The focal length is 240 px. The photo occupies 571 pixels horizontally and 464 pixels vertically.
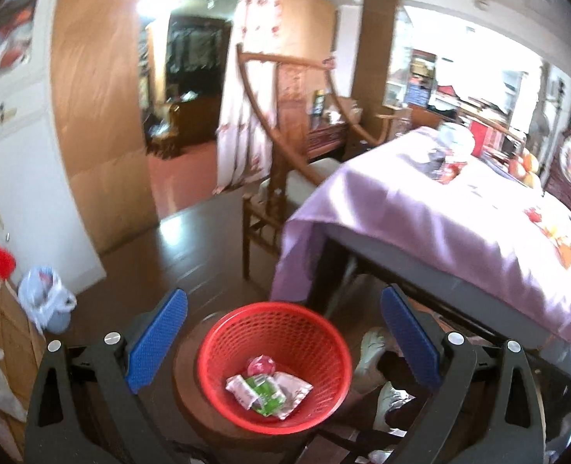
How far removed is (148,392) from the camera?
621mm

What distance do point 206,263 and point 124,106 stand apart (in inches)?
39.77

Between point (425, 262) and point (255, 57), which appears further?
point (255, 57)

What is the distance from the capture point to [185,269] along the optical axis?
1155 mm

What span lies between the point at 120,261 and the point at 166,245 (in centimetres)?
29.5

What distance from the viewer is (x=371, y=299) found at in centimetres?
111.1

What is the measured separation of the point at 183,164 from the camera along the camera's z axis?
240.5 cm

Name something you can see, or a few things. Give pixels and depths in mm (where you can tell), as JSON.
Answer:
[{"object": "table", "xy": [458, 224], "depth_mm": 252}, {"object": "plastic bag", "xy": [45, 296]}, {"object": "wooden chair", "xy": [279, 158], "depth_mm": 669}, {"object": "red mesh basket", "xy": [324, 342]}, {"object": "round wooden stool", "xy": [191, 388], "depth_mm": 378}]

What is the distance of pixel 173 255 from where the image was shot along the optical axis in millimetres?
1221

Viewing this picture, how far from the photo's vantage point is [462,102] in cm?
351.2

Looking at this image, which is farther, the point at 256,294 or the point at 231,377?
the point at 256,294

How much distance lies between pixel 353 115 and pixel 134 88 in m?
2.022

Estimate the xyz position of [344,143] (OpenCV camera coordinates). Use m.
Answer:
(0.619, -0.916, 2.333)

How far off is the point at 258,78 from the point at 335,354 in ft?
6.223

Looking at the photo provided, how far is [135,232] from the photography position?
1.379m

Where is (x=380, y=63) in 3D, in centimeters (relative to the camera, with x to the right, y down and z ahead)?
(103.3, -180.0, 196.6)

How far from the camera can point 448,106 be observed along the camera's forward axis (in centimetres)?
379.7

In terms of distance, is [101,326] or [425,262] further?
[101,326]
